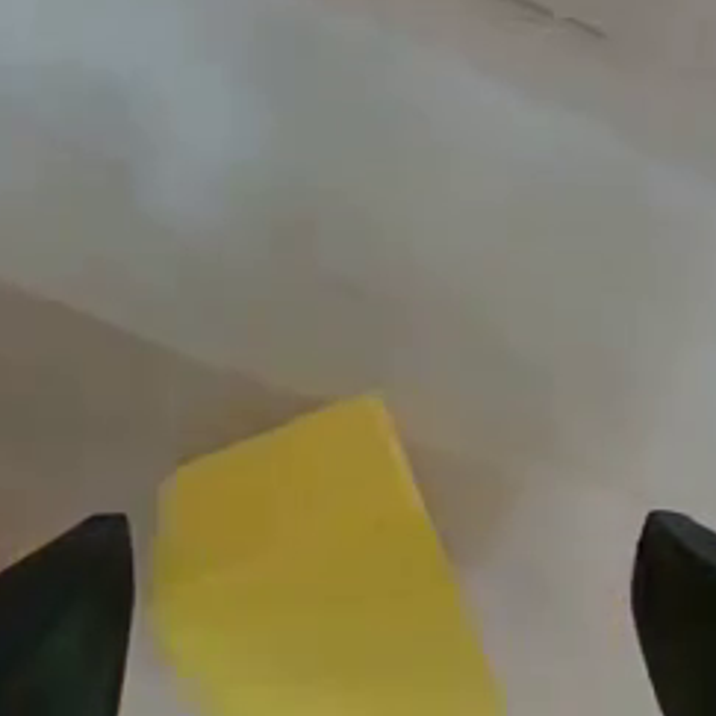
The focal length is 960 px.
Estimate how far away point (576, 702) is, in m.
0.14
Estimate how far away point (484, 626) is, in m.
0.14
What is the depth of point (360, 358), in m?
0.12
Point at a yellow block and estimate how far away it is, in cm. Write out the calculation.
Position in the image: (313, 623)
Endpoints: (176, 662), (443, 553)
Size in the image = sqrt((443 - 176)^2 + (662 - 553)^2) = 288 px
True size: about 2.9 cm
Depth = focal length * true size / size in the image = 960 * 2.9 / 288 = 9.7 cm
